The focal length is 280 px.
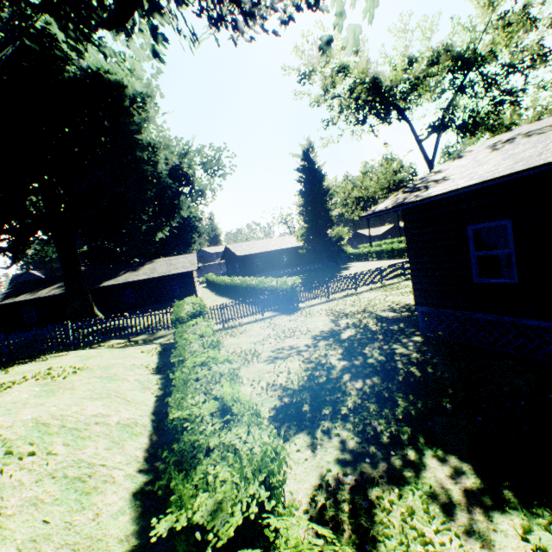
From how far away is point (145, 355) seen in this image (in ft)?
36.7

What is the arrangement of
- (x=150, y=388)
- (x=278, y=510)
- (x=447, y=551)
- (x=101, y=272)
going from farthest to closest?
(x=101, y=272) > (x=150, y=388) > (x=447, y=551) > (x=278, y=510)

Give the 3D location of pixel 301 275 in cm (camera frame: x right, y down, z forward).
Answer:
(378, -6, 4103)

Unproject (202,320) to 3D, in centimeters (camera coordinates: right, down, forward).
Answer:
(-262, 158, 982)

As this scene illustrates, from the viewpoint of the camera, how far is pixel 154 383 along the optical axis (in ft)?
28.4

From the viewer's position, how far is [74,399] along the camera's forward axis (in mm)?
6523

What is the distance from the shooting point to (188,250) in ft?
202

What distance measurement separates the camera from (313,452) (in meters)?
5.05

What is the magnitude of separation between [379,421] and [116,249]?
53771 millimetres

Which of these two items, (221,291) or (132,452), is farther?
(221,291)

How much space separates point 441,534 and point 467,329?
306 inches

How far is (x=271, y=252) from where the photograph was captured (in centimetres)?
4497

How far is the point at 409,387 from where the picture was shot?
21.5ft

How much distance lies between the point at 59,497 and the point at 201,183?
26.6m

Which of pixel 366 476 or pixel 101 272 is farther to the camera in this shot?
pixel 101 272

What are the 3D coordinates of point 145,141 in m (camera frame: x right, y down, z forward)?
(-9.91, -10.17, 20.92)

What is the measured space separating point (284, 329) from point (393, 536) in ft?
33.4

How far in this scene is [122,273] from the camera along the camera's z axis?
3341 cm

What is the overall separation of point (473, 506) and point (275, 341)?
28.8 ft

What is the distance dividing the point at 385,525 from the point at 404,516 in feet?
1.04

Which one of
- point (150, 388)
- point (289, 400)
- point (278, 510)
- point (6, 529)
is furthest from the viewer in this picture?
point (150, 388)

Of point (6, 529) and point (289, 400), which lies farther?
point (289, 400)

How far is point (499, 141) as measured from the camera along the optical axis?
9.42 meters
